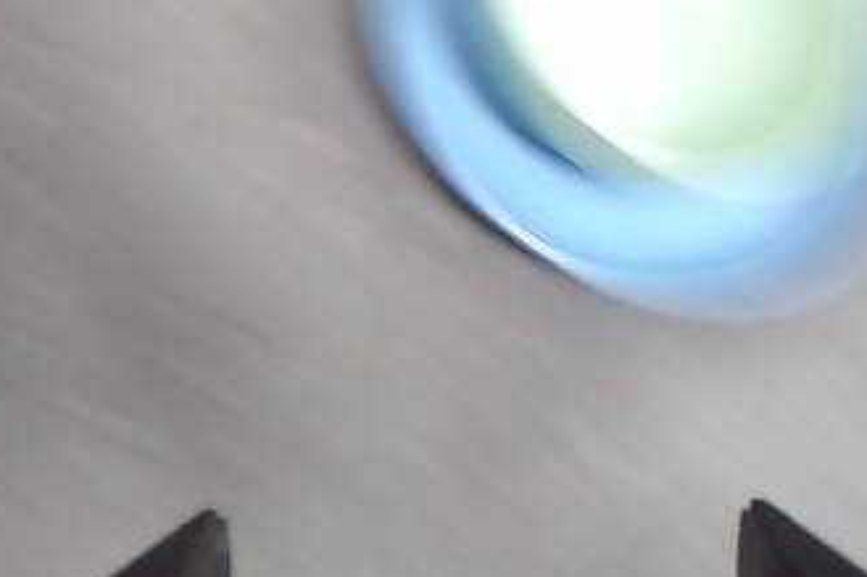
**What's the offset between my fingertips and the bowl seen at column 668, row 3, per axis of my own frame?**
Roughly 0.067 m to the right, 0.001 m up and 0.353 m forward.

**What's the distance from my viewpoint to the plate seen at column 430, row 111?**
0.388 m, roughly.

**Operator check: the plate left or right of TCP?**
Should be left.

